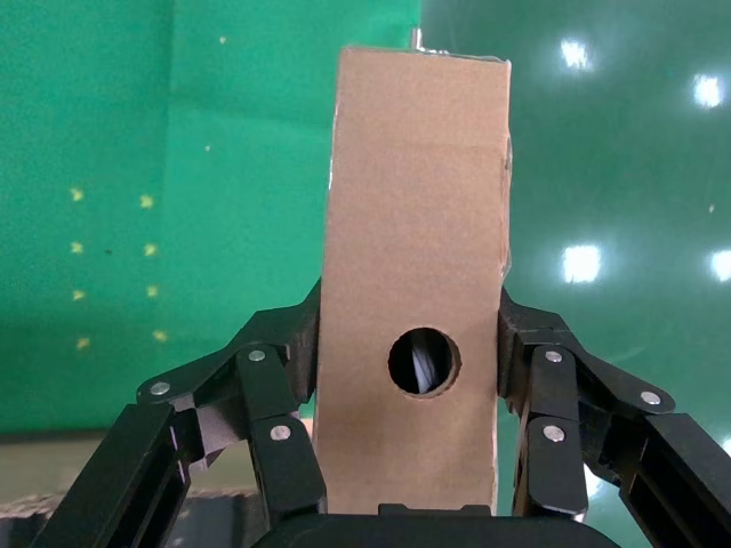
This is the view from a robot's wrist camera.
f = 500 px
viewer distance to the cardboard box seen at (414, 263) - 13 cm
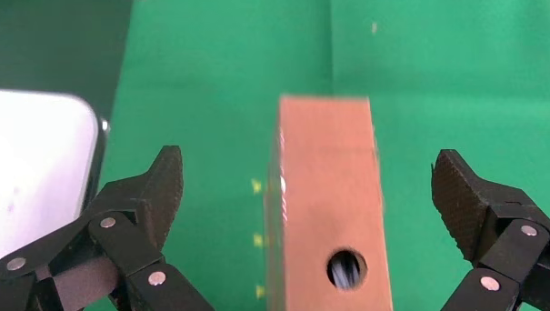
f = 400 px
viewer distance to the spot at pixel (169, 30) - 49 cm
